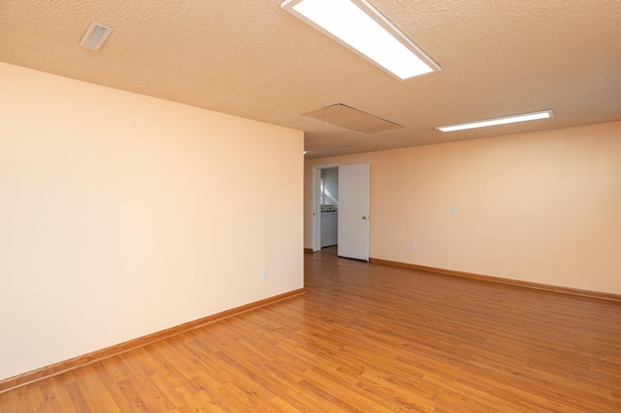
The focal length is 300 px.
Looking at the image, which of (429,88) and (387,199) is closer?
(429,88)

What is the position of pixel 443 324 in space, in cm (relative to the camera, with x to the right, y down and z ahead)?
(141, 125, 315)

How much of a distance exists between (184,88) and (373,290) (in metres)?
3.46

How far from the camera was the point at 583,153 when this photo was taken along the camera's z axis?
400 centimetres

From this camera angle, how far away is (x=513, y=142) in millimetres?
4510

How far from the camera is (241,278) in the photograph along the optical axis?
3.52 metres

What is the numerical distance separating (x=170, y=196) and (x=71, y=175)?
769 millimetres

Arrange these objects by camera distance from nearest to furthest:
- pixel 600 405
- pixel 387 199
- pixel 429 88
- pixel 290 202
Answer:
1. pixel 600 405
2. pixel 429 88
3. pixel 290 202
4. pixel 387 199

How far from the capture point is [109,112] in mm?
2526

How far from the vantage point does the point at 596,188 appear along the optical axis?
3940mm

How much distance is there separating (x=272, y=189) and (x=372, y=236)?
3.08m

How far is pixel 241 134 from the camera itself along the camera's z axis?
137 inches

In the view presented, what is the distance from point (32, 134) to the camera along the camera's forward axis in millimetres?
2185

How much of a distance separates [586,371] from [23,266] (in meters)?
4.25

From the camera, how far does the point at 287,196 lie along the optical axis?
403 cm

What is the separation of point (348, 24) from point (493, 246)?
175 inches

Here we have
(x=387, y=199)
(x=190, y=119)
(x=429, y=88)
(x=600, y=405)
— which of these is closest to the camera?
(x=600, y=405)

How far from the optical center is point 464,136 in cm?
462

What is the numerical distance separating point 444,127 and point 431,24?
2.63m

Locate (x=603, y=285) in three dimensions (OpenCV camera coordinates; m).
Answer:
(3.83, 1.04, 3.92)

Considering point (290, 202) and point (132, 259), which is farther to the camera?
point (290, 202)

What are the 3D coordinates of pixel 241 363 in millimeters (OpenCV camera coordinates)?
(-552, 1263, 2389)

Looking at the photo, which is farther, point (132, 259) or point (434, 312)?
point (434, 312)
